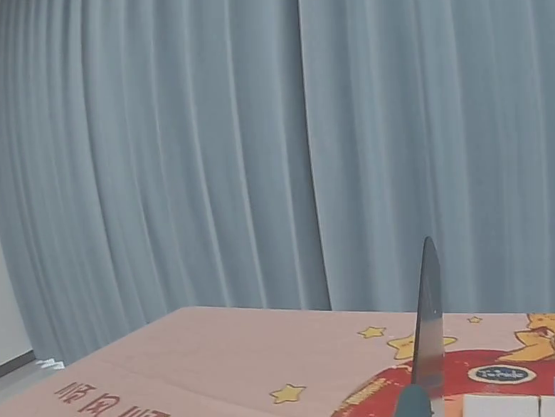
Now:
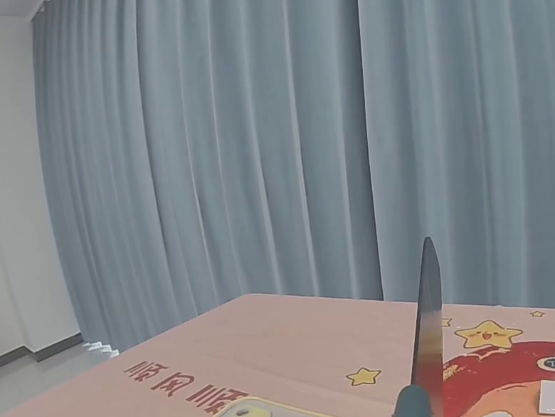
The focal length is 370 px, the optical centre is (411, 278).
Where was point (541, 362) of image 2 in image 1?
[473, 372]
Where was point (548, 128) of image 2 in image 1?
[492, 128]
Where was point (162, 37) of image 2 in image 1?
[106, 41]
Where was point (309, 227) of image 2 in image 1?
[253, 234]
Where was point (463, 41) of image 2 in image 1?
[406, 42]
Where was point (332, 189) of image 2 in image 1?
[276, 195]
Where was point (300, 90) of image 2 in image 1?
[242, 94]
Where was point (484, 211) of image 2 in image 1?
[430, 214]
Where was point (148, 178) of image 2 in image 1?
[93, 188]
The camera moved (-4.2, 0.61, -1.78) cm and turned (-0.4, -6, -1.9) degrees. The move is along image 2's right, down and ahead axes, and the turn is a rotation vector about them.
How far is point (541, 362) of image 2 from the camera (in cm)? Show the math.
In image 1: (473, 372)
Lens distortion: too large to triangulate
Depth by eye: about 38.5 cm
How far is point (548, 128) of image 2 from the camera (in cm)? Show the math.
In image 1: (492, 128)
Lens distortion: too large to triangulate
Depth by eye: about 89.7 cm
